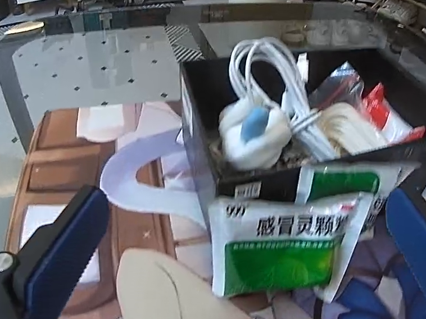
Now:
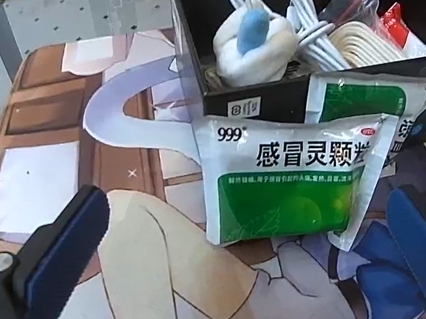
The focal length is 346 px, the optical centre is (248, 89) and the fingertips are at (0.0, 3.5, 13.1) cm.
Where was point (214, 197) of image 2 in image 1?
[221, 259]
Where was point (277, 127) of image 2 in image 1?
[273, 205]
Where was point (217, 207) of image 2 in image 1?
[223, 267]
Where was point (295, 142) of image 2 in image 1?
[287, 217]
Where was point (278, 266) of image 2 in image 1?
[272, 314]
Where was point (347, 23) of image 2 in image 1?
[335, 105]
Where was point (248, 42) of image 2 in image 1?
[250, 133]
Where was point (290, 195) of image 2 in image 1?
[282, 258]
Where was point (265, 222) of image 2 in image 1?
[262, 279]
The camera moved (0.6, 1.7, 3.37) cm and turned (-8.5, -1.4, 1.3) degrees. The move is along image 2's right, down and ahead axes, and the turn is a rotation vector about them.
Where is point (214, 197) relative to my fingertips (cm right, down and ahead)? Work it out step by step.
Match in image 1: (221, 259)
Lens distortion: noticeable, but triangulation still works here
With the camera's turn undone = (221, 259) rotated by (8.5, 1.4, -1.3) degrees = (234, 199)
Shift in x = 234 - 214 = 20 px
Pixels from centre = 234 - 248 = -14 px
Depth = (focal length * move right - pixels from centre * move ahead) / shift = (346 * 0.6 - (-14) * 3.37) / 20 = (207.6 - (-47.18)) / 20 = 254.78 / 20 = 12.7 cm
Right of the camera ≈ -1.3 cm
Down from the camera ≈ 4.2 cm
From the fingertips = (right, down, depth) - fingertips = (-1.3, 4.2, 12.7) - (0.0, 3.5, 13.1) = (-1.3, 0.7, -0.4) cm
If I closed now, would that point be between the fingertips? yes
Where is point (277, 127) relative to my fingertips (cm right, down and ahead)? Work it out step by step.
Match in image 1: (273, 205)
Lens distortion: too large to triangulate
Depth by eye ≈ 13.1 cm
Right of the camera = (x - centre x) * depth / focal length = (277 - 248) * 13.1 / 346 = 1.1 cm
Down from the camera = (y - centre y) * depth / focal length = (127 - 89) * 13.1 / 346 = 1.4 cm
From the fingertips = (right, down, depth) - fingertips = (1.1, 1.4, 13.1) - (0.0, 3.5, 13.1) = (1.1, -2.1, 0.0) cm
If I closed now, would that point be between the fingertips? no
